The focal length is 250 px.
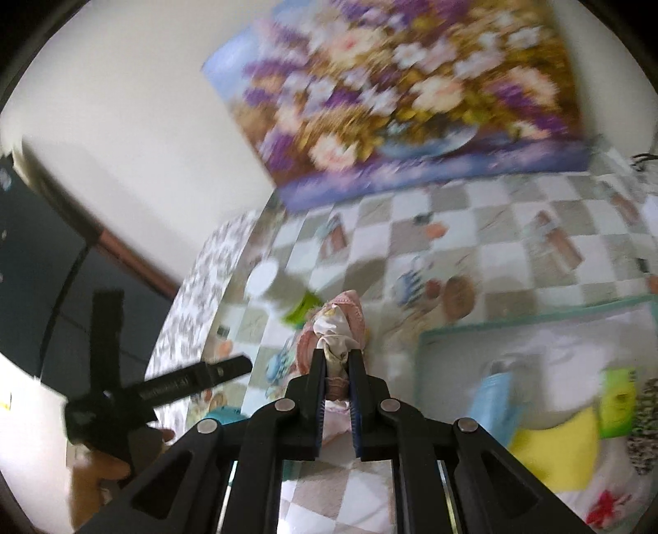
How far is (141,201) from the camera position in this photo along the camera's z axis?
74.5 cm

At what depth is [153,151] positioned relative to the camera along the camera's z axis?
531mm

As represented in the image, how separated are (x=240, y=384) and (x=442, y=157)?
46.9 centimetres

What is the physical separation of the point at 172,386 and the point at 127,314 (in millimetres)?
1484

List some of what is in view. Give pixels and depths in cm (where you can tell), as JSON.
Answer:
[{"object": "green pack", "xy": [617, 403]}, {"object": "yellow cloth", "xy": [555, 448]}, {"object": "teal-rimmed tray", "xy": [494, 325], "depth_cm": 19.9}]

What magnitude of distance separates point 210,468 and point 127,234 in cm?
147.9

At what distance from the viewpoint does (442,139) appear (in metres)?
0.31

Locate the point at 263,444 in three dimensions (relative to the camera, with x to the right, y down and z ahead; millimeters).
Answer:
(-19, 42, 58)

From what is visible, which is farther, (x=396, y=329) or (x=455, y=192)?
(x=455, y=192)

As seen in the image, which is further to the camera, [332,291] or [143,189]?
[143,189]

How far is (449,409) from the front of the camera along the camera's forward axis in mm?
200

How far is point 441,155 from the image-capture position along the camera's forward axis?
0.33 meters

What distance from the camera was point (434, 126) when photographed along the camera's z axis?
0.973 ft

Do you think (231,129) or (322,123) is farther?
(231,129)

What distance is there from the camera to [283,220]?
1.743 feet

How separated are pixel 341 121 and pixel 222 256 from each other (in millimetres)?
439

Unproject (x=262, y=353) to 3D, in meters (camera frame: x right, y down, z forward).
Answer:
(-0.105, 0.095, 0.359)

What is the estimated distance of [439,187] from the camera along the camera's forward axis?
1.163ft
